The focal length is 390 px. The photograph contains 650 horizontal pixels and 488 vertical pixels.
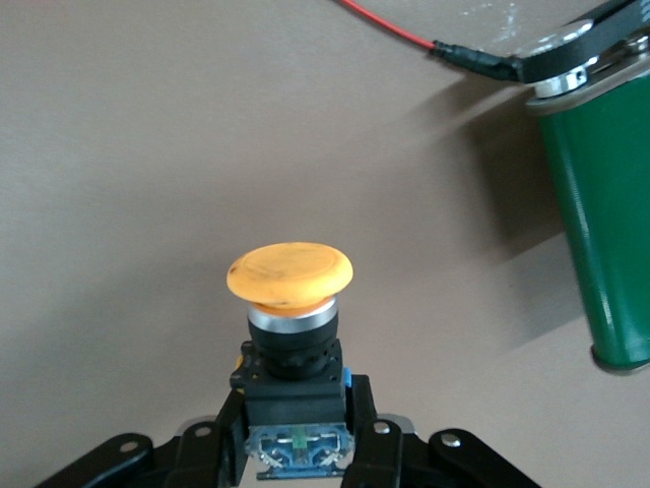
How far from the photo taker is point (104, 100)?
190 mm

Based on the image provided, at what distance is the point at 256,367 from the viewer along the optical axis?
13.1 centimetres

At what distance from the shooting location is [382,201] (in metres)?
0.23

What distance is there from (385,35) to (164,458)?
0.668 feet

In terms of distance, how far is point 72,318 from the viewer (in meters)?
0.23

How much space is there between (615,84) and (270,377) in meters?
0.17

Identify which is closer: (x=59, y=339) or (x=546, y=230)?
(x=59, y=339)

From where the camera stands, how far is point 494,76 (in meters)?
0.21

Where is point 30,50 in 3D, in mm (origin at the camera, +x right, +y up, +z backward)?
(-136, 91, -179)

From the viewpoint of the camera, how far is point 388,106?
0.692 feet

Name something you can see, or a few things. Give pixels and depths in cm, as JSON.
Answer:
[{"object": "yellow-capped button", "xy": [289, 272], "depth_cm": 11.9}]

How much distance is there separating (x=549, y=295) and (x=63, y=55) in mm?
315

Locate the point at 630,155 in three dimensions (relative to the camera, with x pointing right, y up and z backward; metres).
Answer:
(0.129, 0.040, -0.167)

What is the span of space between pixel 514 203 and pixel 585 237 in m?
0.06

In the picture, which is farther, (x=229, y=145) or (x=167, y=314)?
(x=167, y=314)

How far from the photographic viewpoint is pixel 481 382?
0.29 metres

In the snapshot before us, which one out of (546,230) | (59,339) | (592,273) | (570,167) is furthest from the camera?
(546,230)

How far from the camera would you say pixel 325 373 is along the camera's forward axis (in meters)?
0.13
